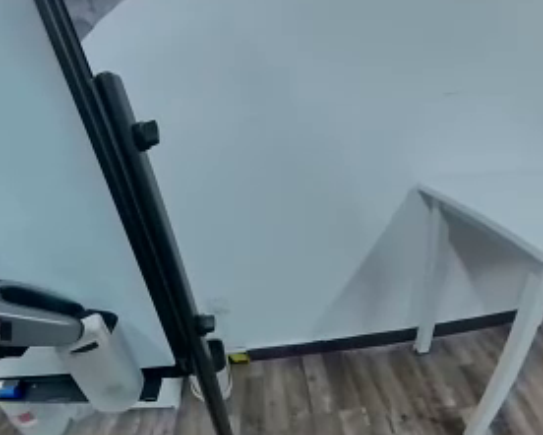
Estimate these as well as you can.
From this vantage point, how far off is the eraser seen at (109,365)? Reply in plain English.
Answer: The eraser seen at (109,365) lies at roughly 244 mm from the camera.
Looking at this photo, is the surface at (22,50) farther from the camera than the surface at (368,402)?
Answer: No
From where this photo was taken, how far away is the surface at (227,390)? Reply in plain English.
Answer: From the viewpoint of this photo, the surface at (227,390) is 1198 mm away.
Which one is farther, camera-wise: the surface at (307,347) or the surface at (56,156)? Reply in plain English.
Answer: Of the surface at (307,347) and the surface at (56,156), the camera is farther from the surface at (307,347).
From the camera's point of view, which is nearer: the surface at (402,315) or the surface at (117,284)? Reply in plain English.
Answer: Of the surface at (402,315) and the surface at (117,284), nearest the camera position is the surface at (117,284).
